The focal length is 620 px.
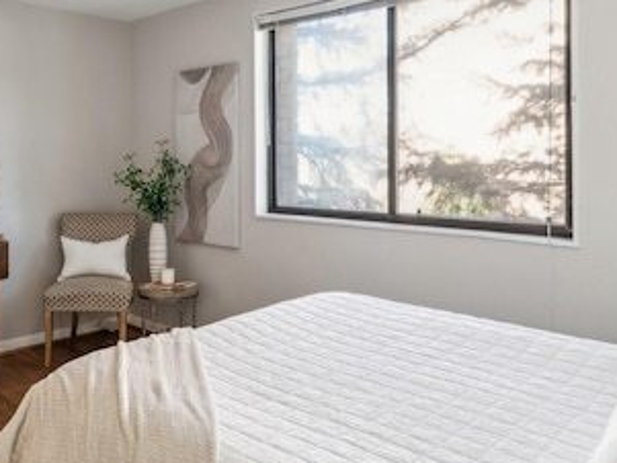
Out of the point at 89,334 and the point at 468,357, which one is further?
the point at 89,334

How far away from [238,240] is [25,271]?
1502 millimetres

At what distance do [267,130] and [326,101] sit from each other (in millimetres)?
444

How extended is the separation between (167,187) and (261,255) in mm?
837

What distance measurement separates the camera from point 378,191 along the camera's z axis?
11.7 feet

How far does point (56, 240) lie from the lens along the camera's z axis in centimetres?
420

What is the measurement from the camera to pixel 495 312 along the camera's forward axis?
124 inches

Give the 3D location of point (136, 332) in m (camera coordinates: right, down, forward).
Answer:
(-1.30, 0.76, 4.57)

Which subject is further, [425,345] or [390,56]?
[390,56]

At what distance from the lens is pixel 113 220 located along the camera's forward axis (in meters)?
4.20

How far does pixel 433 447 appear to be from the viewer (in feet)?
4.91

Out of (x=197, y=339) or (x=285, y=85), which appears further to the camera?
(x=285, y=85)

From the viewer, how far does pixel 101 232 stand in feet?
13.6

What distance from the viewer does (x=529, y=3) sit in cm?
300

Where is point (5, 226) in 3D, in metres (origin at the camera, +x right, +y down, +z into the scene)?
(-2.04, -0.02, 3.86)

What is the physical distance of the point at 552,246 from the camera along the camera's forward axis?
2990mm

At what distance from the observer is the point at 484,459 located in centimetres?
146

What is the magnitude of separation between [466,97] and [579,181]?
67cm

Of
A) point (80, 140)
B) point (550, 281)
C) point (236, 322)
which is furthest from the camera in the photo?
point (80, 140)

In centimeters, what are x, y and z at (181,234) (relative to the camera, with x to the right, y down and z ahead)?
(-92, 2, 434)

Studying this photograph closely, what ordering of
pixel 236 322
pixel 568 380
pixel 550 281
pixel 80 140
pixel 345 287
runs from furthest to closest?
pixel 80 140 → pixel 345 287 → pixel 550 281 → pixel 236 322 → pixel 568 380

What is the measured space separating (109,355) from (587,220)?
2075mm

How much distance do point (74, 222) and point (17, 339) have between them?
0.89m
